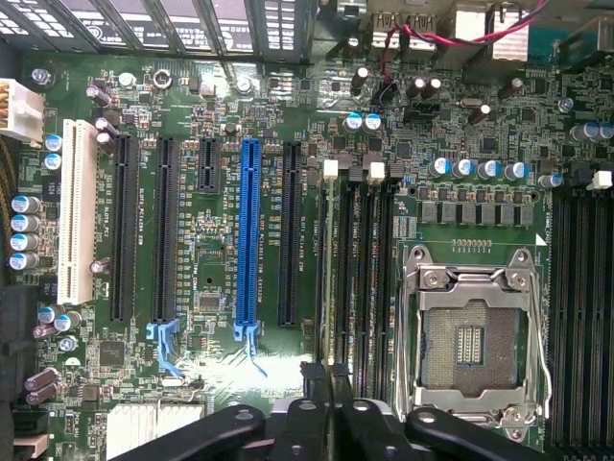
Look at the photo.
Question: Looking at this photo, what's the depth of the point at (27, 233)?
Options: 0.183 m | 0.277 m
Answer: 0.183 m

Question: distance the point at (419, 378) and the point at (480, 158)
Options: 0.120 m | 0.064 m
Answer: 0.120 m

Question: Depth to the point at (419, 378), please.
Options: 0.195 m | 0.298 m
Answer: 0.195 m

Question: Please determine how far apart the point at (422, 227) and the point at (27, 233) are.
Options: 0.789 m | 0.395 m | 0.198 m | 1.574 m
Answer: 0.198 m

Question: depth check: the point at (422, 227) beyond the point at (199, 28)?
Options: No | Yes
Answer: Yes

